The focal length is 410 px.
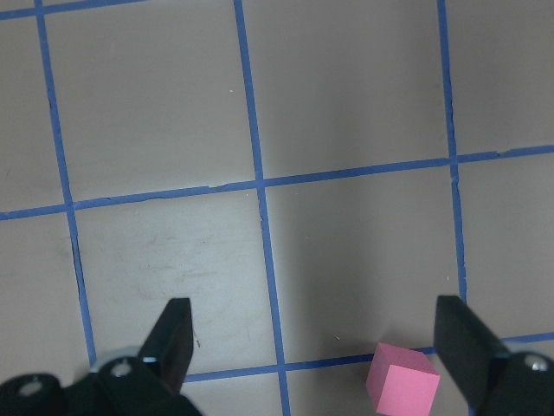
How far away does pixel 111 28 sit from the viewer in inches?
18.92

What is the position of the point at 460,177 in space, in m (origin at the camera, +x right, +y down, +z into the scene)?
(0.216, -0.036, 0.496)

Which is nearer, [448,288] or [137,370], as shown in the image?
[137,370]

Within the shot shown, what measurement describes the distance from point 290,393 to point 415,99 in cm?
39.9

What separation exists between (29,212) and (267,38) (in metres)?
0.360

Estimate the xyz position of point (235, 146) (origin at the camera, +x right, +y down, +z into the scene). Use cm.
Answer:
(-5.9, -7.4, 49.3)

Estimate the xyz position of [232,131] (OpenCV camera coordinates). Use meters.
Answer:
(-0.063, -0.091, 0.491)

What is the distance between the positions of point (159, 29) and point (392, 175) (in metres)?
0.330

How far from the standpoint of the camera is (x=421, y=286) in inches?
19.97

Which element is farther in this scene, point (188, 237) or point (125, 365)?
point (188, 237)

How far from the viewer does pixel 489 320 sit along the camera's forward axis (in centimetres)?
51.1

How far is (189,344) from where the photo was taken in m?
0.140

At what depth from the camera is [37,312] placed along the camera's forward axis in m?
0.508

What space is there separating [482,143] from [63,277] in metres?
0.544

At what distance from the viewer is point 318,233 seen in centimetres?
50.2

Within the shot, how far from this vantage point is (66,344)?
0.512 m

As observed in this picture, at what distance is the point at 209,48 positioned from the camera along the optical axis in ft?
1.585

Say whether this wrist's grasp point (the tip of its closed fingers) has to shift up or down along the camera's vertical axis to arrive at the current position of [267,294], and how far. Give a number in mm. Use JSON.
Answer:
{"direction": "down", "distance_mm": 71}

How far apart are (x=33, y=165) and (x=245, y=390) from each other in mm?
384

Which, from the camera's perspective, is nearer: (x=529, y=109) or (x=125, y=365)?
(x=125, y=365)

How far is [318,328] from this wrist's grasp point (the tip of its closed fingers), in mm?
372

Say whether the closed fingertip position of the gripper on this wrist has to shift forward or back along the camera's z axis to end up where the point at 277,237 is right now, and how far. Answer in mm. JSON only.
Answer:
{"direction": "forward", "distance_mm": 343}

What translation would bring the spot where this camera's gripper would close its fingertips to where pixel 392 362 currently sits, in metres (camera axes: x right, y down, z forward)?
(0.111, 0.138, 0.299)

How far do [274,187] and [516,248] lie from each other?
1.019ft

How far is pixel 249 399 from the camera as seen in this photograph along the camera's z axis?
0.519 m
